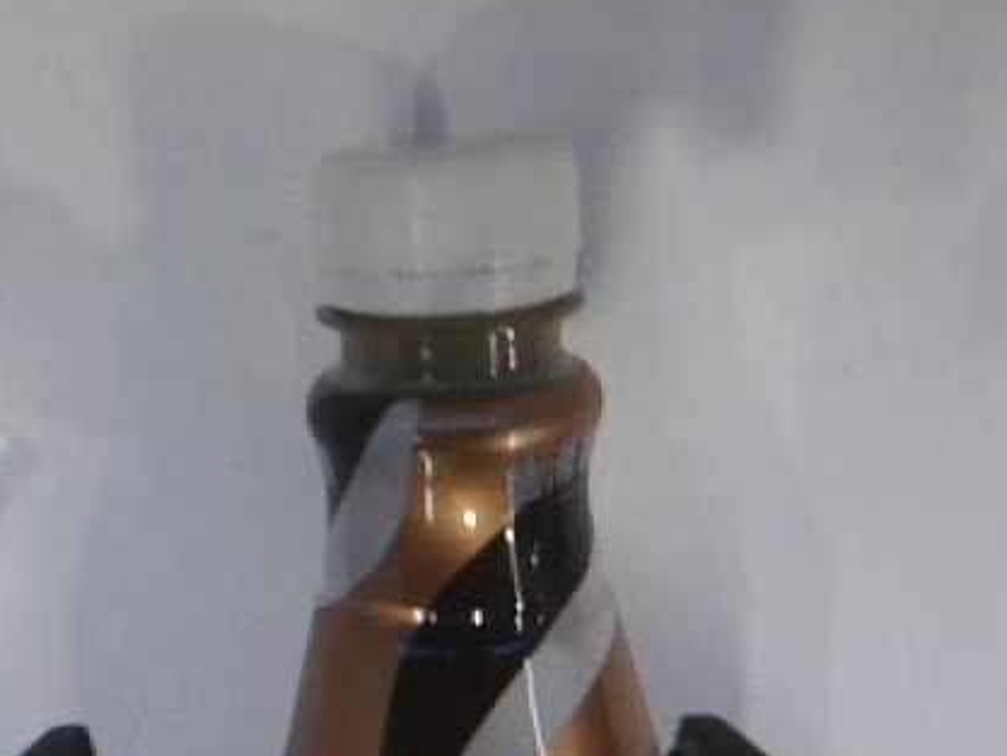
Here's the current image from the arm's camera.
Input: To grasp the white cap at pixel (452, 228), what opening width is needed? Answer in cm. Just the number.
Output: 1.8
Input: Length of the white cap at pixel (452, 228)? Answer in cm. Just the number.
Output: 3.0
